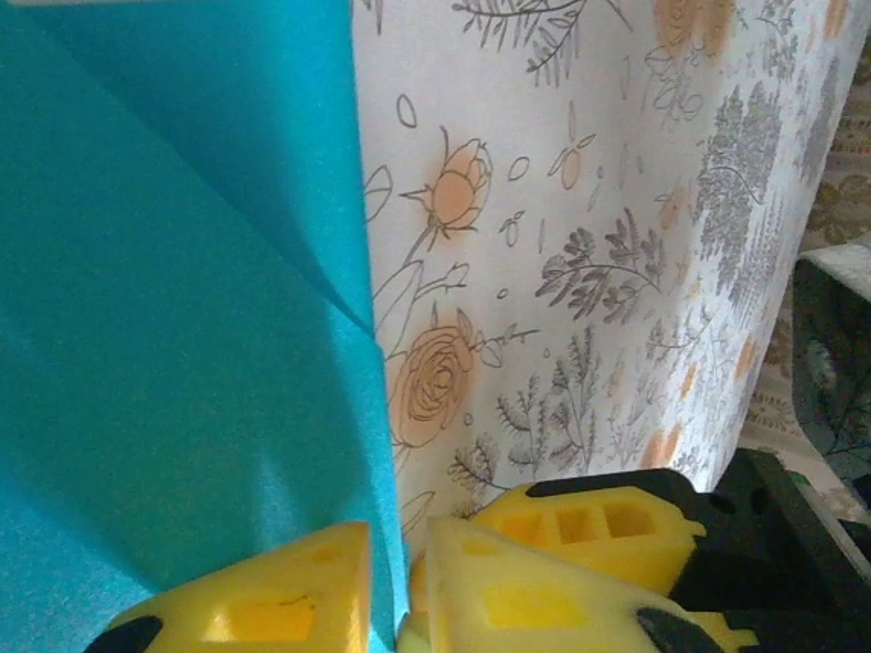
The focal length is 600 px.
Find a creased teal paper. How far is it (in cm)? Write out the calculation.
Pixel: (110, 344)
Edge pixels: (8, 479), (242, 219)
Size in pixels = sqrt((242 - 8)^2 + (479 - 219)^2) = 350 px
Actual size ≈ 3.6 cm
Distance from the camera = focal length * actual size / size in pixels = 600 * 3.6 / 350 = 6.2 cm
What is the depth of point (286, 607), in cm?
7.1
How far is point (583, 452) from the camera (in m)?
0.212
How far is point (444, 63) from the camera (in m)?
0.099
